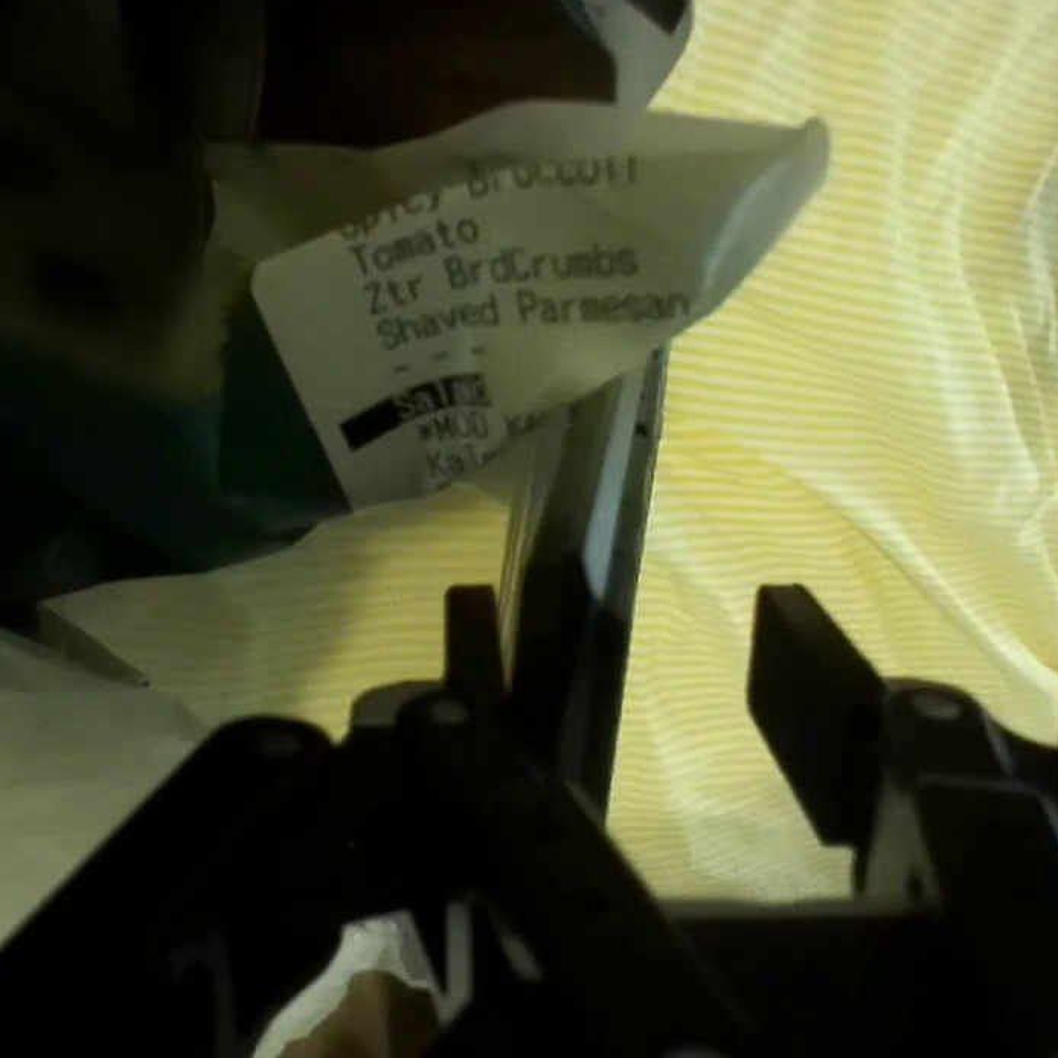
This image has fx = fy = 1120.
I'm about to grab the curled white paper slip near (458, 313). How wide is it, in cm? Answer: 3.9 cm
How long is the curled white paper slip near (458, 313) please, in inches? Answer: 2.5 in
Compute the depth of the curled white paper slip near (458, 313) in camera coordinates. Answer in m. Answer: 0.154 m
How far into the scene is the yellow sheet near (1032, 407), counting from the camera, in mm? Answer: 697 mm
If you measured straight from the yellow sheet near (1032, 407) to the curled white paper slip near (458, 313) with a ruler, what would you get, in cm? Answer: 65.8 cm
